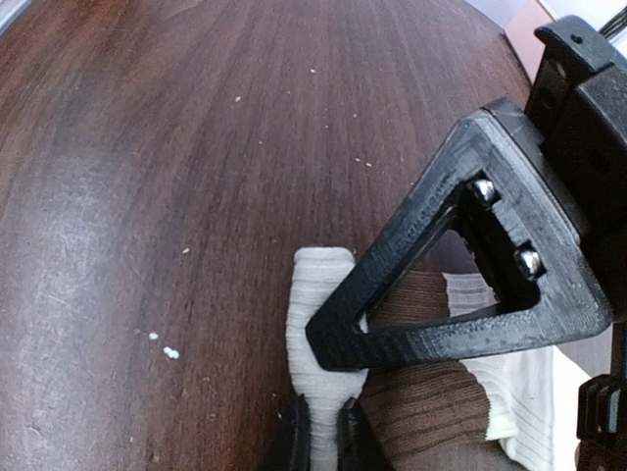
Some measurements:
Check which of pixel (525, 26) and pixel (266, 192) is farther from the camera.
Pixel (525, 26) is further.
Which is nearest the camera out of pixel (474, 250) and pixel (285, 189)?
Pixel (474, 250), I think.
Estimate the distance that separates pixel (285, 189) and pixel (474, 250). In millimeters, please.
Just about 71 millimetres.
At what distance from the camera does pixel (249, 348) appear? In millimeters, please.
Pixel (249, 348) sits about 97 millimetres away.
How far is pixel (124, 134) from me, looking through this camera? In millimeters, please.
I'd say 104 millimetres.
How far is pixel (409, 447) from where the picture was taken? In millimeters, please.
Roughly 97 millimetres.
